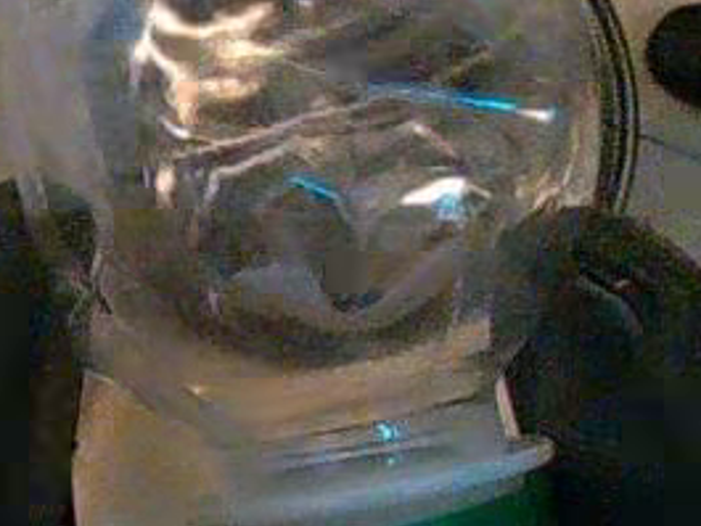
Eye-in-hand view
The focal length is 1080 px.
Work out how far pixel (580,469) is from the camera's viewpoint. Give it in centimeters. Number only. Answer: 8.0
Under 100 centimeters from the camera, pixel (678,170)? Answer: Yes
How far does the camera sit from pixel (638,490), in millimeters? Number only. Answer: 74
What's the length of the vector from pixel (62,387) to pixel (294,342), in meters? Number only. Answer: 0.017
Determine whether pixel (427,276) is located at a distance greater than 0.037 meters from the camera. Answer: Yes
